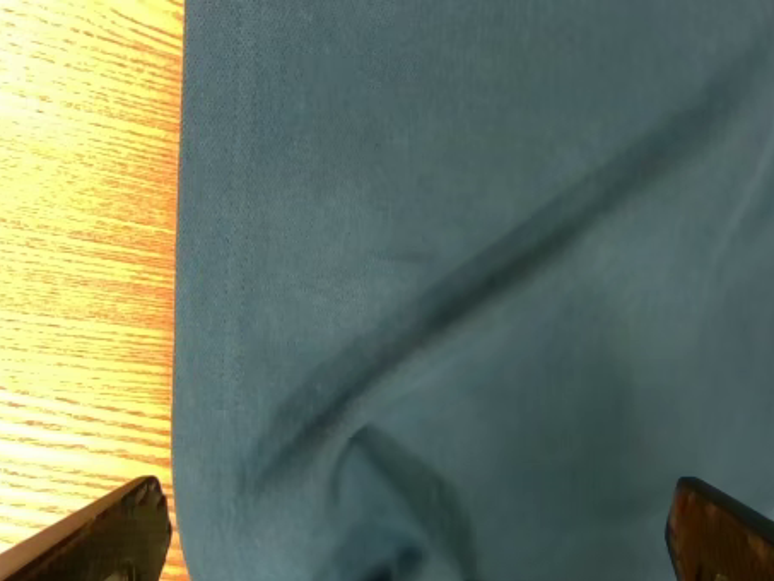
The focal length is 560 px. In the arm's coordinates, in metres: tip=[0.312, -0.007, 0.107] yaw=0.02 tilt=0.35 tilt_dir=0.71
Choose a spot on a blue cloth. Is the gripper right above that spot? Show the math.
Blue cloth: pixel (576, 223)
Going straight down, the gripper lands at: (332, 325)
Offset right in the image ≈ 0.101 m
Offset up in the image ≈ 0.036 m
Image right, in the arm's axes = (cos(yaw), sin(yaw)) = (cos(0.02), sin(0.02)) = (1.000, 0.020)
Image up, in the arm's axes = (-sin(yaw), cos(yaw)) = (-0.020, 1.000)
Move = offset right × image right + offset up × image up = 0.101 × (1.000, 0.020) + 0.036 × (-0.020, 1.000) = (0.100, 0.038) m
Goal = tip + move = (0.312, -0.007) + (0.100, 0.038) = (0.412, 0.031) m
Distance to move = √(0.100² + 0.038²) = 0.107 m
Lined up (within 0.02 m)? 0.107 ≥ 0.02, so no
